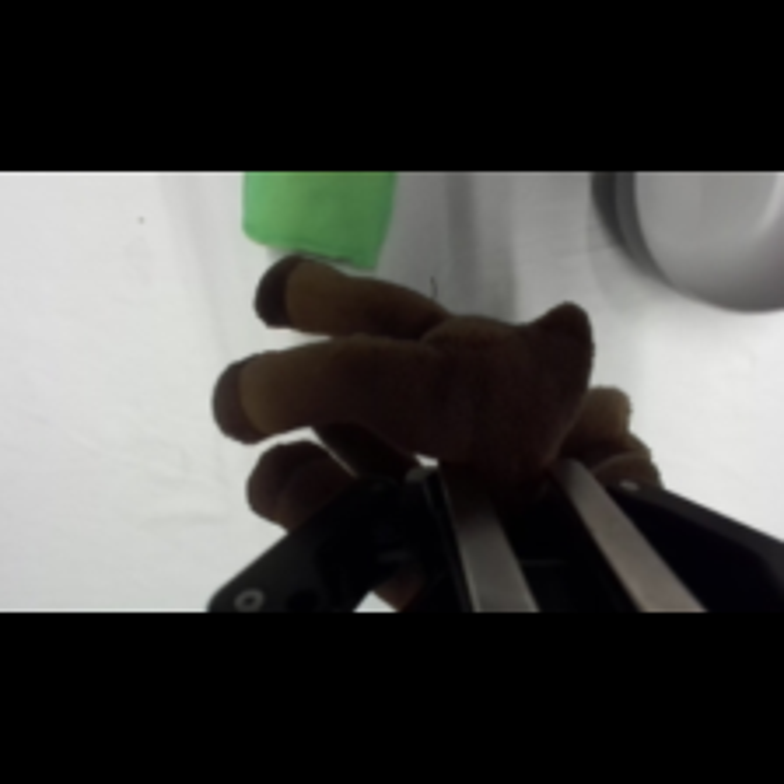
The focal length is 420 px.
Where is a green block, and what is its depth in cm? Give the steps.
Position in the image: (337, 215)
Opposite edges: (246, 220), (390, 220)
Size in pixels = 390 - 246 = 144 px
Physical size ~ 9.4 cm
Distance from the camera = focal length * physical size / size in pixels = 420 * 9.4 / 144 = 27.4 cm
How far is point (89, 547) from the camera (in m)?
0.363
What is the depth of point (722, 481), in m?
0.362
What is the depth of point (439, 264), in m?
0.307
